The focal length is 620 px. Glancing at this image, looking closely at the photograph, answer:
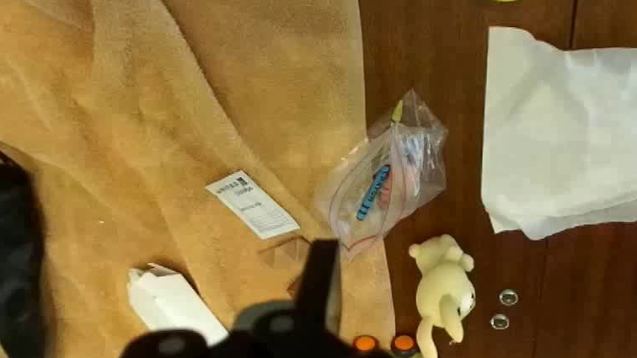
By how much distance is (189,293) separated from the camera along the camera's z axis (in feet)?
2.309

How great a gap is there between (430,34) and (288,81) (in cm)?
13.2

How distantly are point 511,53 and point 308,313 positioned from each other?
43.6 cm

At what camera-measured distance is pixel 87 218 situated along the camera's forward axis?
0.687m

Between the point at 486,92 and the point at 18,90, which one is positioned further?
the point at 18,90

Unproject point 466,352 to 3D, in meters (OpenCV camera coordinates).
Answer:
(0.170, 0.200, 0.694)

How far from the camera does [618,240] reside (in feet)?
1.905

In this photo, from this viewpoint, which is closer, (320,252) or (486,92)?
(320,252)

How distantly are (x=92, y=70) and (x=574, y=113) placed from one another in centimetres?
42.4

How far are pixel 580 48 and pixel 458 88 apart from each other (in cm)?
10.7

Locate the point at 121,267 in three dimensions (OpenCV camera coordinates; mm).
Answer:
(-215, 98, 716)

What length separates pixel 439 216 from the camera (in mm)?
605

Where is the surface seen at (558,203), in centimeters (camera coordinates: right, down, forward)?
(22.6, 2.3, 56.1)

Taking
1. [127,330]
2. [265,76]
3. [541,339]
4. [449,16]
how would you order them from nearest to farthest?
[449,16], [265,76], [541,339], [127,330]

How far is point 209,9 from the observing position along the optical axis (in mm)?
536

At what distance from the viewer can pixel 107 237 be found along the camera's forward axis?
0.697 meters

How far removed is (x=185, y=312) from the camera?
0.703 metres

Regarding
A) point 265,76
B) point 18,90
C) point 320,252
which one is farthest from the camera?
point 18,90

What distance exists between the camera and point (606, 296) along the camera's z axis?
0.617 meters

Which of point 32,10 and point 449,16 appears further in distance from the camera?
point 32,10

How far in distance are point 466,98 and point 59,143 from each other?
39.3 centimetres

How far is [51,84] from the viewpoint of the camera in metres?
0.598

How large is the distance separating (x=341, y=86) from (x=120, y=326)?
0.423 metres
